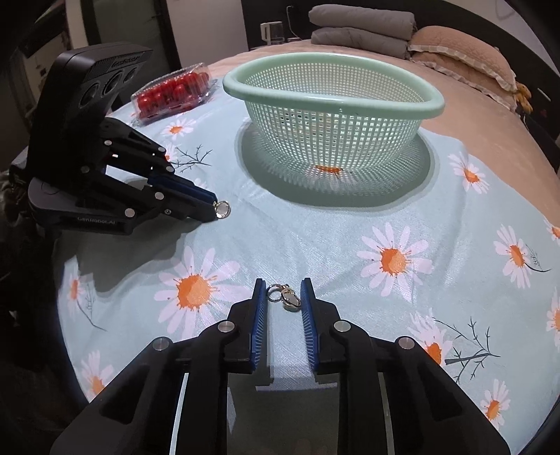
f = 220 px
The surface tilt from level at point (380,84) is 85 degrees.
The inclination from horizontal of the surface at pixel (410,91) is 83 degrees.
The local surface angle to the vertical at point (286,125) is 23 degrees.
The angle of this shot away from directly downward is 38 degrees.
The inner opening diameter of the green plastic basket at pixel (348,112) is 8 inches.
